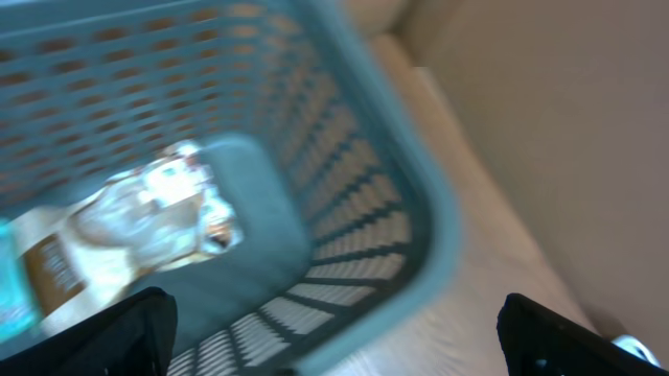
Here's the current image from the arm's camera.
(1) which direction should the robot hand go, and how much, to face the basket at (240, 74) straight on
Give it in metres. Tell me briefly.
Solution: Jog 0.101 m left and 0.023 m up.
(2) Which side would I find the teal packet on relative to my fingers, left or right? Tell me briefly.
Solution: Left for the teal packet.
(3) Still short of the teal packet after the jaws advance 0.2 m straight ahead?
Solution: No.
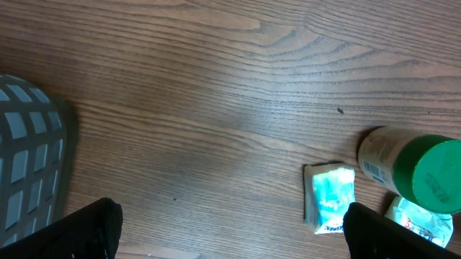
(4) Which side would I find the snack packet at (328, 178) on relative to my fingers, left or right? Tell me briefly.
Solution: Right for the snack packet at (328, 178).
(5) Still short of the snack packet at (328, 178) after the jaws advance 0.06 m straight ahead?
Solution: Yes.
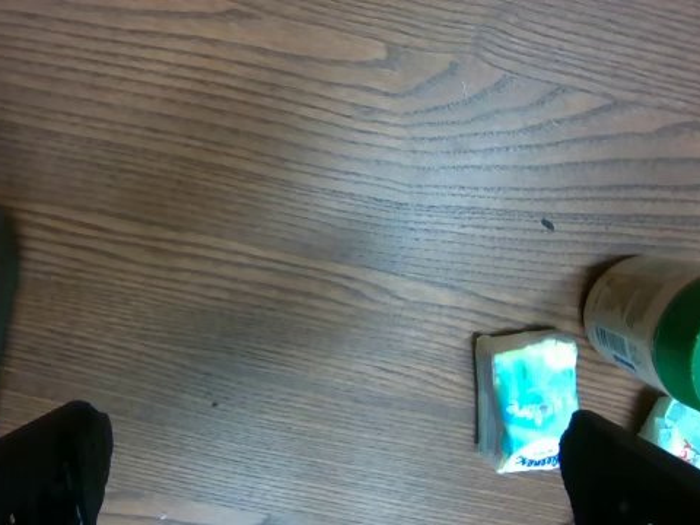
(6) Which side would I find the jar on relative to my fingers, left or right? Tell me briefly.
Solution: Right for the jar.
(7) Still short of the jar after the jaws advance 0.2 m straight ahead?
Solution: No.
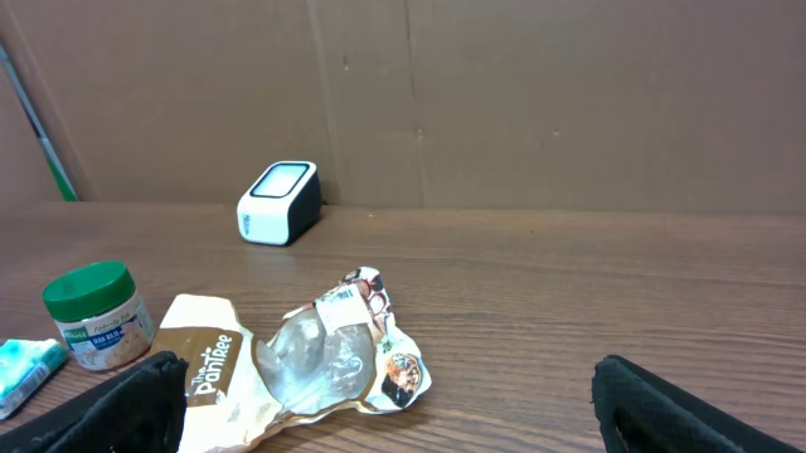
(8) Which side would I find the jar on relative to my fingers, left or right? Tell me briefly.
Solution: Left for the jar.
(9) Still short of the jar after the jaws advance 0.16 m straight ahead?
Solution: Yes.
